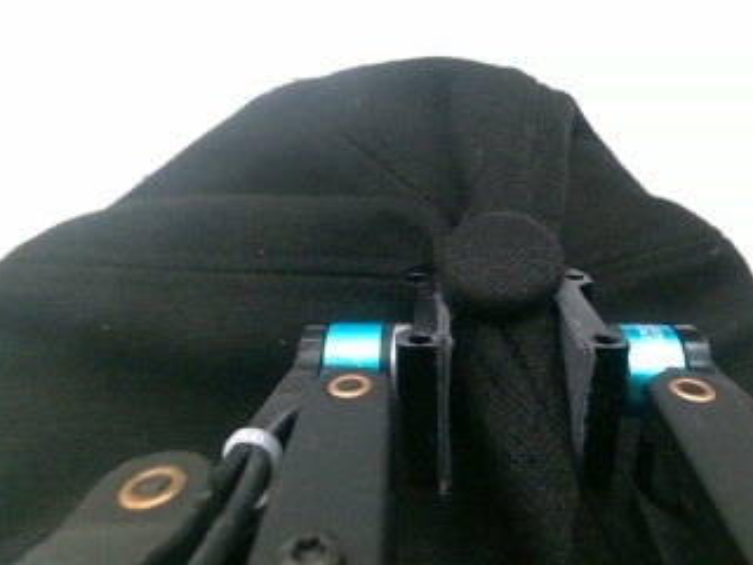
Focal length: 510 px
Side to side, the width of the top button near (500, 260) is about 2.3 cm.
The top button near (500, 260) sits 9.8 cm from the camera.
